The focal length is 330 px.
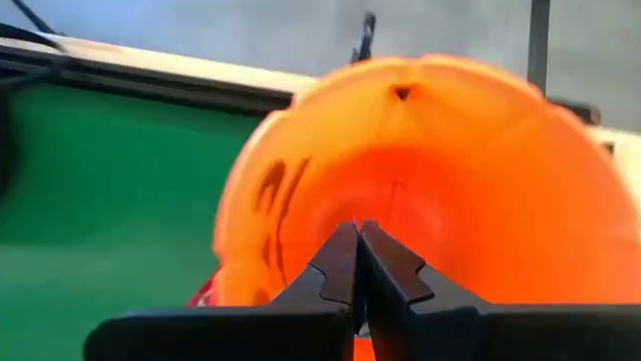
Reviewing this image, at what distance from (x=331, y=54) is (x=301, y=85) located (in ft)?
3.291

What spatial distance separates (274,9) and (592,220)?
4.273 ft

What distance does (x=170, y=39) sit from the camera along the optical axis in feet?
3.936

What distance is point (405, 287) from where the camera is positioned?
64mm

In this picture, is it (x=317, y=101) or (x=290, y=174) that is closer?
(x=317, y=101)

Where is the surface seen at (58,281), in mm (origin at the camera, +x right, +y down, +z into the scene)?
(-201, 78, 257)

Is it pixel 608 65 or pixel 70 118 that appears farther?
pixel 608 65

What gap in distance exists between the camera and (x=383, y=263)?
0.246 feet

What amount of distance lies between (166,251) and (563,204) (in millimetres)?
264

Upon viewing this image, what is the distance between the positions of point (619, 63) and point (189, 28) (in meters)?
1.623

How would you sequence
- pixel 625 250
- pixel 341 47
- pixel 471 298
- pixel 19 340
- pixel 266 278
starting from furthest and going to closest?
pixel 341 47, pixel 19 340, pixel 266 278, pixel 625 250, pixel 471 298

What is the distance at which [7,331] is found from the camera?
0.251m

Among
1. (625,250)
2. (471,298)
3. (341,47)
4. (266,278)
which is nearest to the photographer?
(471,298)

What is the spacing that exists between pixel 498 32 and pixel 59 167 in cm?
141.5

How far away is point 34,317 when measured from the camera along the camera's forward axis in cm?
25.2

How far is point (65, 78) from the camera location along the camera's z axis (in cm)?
27.1

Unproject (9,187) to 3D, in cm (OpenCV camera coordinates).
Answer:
(-24.8, 0.6, 26.9)

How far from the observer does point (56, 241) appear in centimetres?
26.2

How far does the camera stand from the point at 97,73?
0.897 ft

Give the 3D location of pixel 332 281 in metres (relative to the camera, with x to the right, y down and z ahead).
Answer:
(0.003, 0.020, 0.067)

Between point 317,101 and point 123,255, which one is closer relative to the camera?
point 317,101

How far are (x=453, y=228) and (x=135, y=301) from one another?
243mm

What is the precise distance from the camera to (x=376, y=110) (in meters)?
0.179
